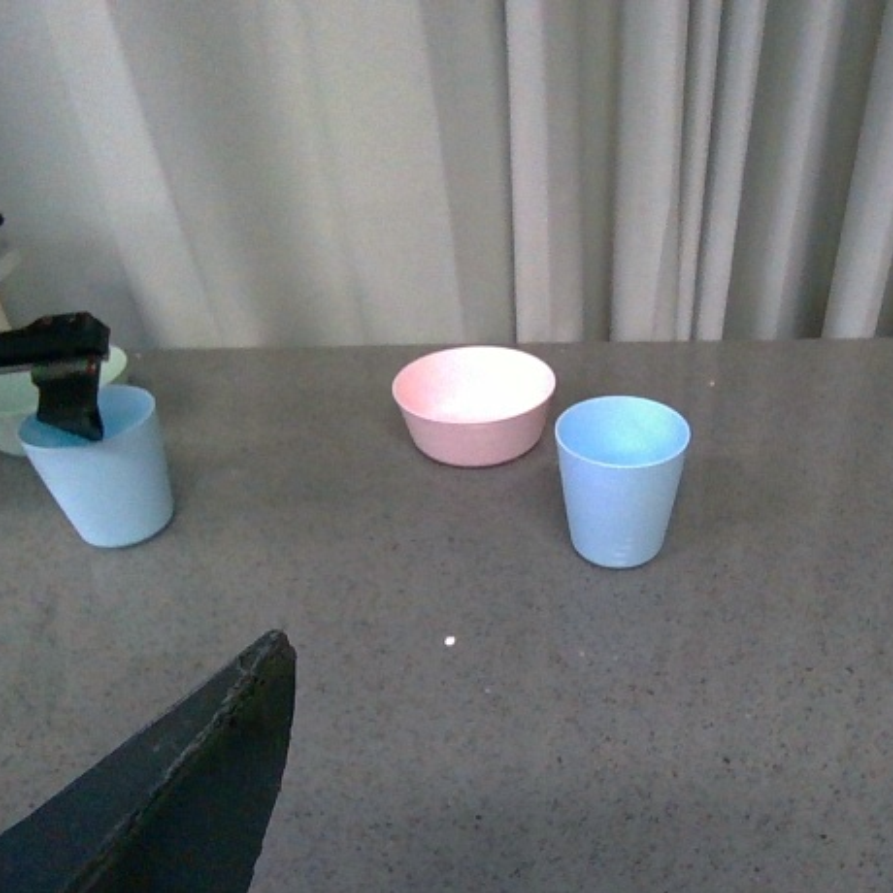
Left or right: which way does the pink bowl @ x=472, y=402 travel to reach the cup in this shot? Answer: right
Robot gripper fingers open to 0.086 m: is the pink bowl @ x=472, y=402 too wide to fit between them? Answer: Yes.
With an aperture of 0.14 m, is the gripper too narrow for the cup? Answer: No.
